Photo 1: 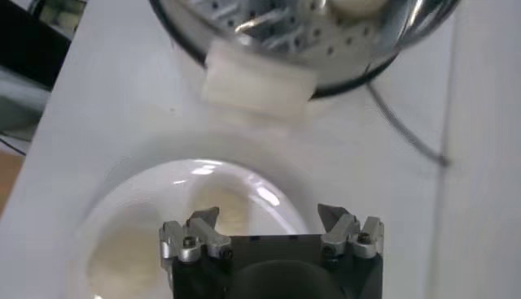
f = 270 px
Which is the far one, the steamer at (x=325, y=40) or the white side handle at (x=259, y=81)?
The steamer.
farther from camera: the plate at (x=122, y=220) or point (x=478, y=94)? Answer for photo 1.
Point (x=478, y=94).
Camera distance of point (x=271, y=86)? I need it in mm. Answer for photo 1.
Approx. 201 millimetres.
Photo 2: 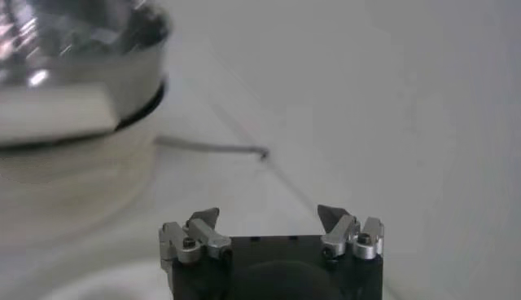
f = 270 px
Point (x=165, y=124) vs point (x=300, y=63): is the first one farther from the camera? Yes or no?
Yes.
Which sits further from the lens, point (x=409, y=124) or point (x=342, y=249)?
Point (x=409, y=124).
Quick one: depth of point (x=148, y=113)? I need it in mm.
Approx. 289 millimetres.
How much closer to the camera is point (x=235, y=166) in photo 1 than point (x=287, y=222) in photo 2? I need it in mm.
73 millimetres.
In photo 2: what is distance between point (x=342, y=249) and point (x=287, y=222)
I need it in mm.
Approx. 289 millimetres.
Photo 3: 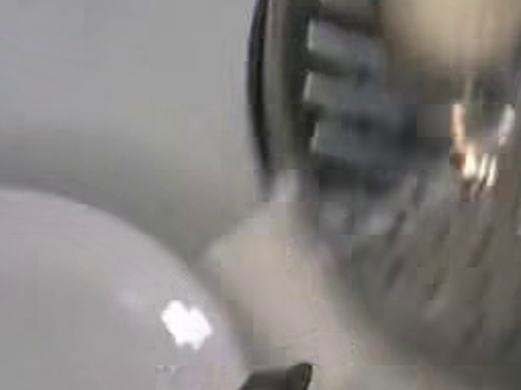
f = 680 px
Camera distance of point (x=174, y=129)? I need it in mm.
Approx. 469 millimetres.
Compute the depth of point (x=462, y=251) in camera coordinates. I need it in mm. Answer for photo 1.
Approx. 416 millimetres.
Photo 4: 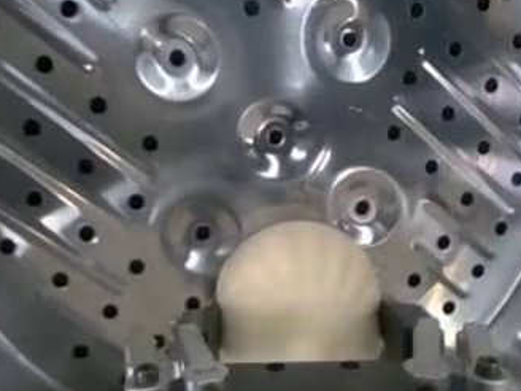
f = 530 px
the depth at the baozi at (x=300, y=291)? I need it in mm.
Approx. 207 millimetres.
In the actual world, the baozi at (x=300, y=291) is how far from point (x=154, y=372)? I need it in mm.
Approx. 75 millimetres.
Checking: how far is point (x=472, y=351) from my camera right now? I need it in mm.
Approx. 158 millimetres.
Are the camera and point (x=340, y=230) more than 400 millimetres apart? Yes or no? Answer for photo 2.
No.
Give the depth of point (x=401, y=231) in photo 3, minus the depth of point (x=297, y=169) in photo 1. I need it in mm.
-62 millimetres.
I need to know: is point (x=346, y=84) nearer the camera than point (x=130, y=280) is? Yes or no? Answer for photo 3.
Yes.
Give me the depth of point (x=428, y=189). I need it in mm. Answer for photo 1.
Approx. 424 millimetres.
